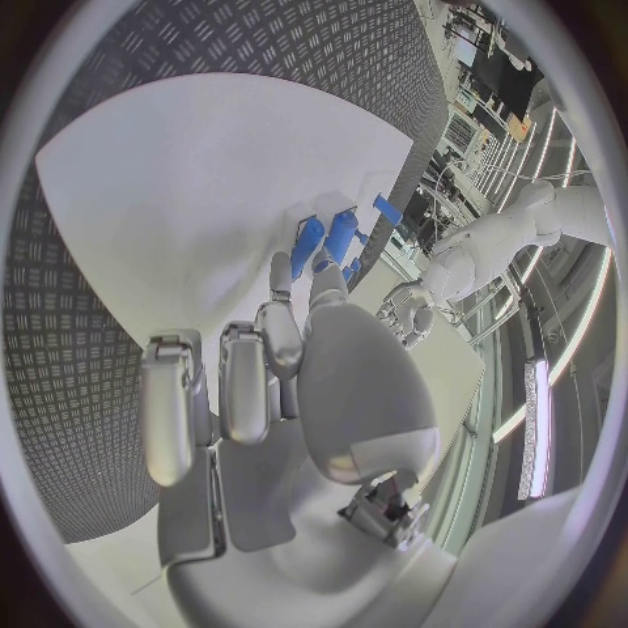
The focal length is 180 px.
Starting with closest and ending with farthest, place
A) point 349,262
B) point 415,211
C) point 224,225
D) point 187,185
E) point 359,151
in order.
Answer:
point 187,185
point 224,225
point 359,151
point 349,262
point 415,211

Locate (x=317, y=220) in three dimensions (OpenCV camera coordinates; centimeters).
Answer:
(0.7, -5.2, 11.9)

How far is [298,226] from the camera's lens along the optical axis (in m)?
0.12

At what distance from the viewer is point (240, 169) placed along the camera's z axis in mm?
70

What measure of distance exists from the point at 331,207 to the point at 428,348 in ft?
3.86

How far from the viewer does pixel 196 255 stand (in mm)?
79

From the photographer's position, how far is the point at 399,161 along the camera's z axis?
0.732 ft

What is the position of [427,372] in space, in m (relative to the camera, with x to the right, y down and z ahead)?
(0.763, 0.302, 0.962)

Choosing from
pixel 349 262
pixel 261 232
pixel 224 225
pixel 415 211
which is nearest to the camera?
pixel 224 225

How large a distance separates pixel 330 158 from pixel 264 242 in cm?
7.0

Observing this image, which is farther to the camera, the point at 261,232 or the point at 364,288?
the point at 364,288

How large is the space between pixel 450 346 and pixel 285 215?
1329mm

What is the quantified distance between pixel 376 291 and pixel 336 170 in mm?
1082

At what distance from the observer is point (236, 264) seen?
4.20 inches

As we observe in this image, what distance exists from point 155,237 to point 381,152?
22.1 cm

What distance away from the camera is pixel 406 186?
0.37 metres

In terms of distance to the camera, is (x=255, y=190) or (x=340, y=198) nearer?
(x=255, y=190)

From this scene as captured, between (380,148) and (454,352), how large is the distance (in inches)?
50.32

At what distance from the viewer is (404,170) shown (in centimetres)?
28.4

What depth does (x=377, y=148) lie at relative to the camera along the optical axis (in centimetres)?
15.1

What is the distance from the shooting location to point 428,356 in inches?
38.61

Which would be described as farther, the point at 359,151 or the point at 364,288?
the point at 364,288

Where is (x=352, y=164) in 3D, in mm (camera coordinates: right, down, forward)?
(40, -108, 136)
